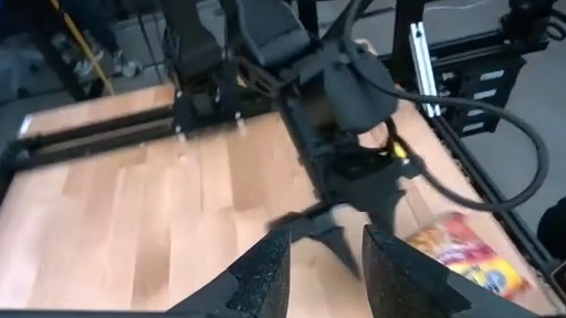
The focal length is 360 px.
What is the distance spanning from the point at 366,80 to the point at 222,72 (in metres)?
0.356

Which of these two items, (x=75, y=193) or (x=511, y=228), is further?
(x=75, y=193)

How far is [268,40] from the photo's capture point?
0.348 meters

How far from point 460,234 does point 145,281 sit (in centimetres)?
39.9

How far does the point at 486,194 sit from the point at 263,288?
0.494m

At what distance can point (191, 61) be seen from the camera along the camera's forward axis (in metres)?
0.551

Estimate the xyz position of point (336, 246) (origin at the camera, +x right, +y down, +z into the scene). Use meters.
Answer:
(0.056, 0.091, 0.367)

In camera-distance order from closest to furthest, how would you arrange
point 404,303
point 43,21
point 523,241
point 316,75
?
1. point 404,303
2. point 316,75
3. point 523,241
4. point 43,21

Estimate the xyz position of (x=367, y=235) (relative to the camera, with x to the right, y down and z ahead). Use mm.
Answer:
(24, 22, 101)

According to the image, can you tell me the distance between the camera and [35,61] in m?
2.912

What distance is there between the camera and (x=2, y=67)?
295.9cm

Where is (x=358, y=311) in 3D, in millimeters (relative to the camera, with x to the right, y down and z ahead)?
(86, 174, 396)

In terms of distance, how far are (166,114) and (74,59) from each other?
2.183m

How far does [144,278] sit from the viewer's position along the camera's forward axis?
467mm

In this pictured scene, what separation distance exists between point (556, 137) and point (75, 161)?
6.185ft

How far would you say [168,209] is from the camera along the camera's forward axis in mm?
545

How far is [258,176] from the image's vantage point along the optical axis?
0.563 m

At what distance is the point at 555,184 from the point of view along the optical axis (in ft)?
4.685

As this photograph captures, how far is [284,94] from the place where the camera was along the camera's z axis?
0.343 m

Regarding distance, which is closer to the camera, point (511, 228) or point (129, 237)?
point (511, 228)

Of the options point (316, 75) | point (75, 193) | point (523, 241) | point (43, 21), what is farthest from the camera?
point (43, 21)

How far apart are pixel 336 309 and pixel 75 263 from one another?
1.208ft

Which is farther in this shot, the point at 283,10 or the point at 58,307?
the point at 58,307
